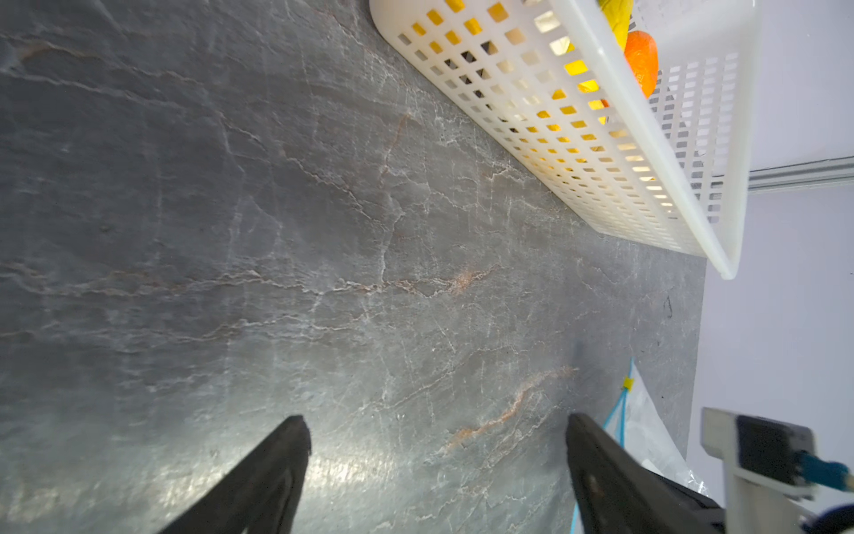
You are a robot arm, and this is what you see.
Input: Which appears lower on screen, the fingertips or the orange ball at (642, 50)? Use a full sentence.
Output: In the frame, the fingertips appear lower than the orange ball at (642, 50).
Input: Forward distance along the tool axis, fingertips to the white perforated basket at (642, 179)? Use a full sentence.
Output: The forward offset of the white perforated basket at (642, 179) from the gripper's fingertips along the tool axis is 102 millimetres.
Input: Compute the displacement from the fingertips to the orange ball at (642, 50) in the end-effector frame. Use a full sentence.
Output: Reaching the orange ball at (642, 50) means the fingers travel 180 millimetres to the right, 124 millimetres up and 236 millimetres forward.
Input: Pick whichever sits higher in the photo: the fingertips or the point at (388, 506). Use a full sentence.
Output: The fingertips are higher in the photo.
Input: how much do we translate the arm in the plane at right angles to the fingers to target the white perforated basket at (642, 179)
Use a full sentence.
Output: Lining the jaws up with the white perforated basket at (642, 179) requires a translation of 116 millimetres to the right and 53 millimetres up.
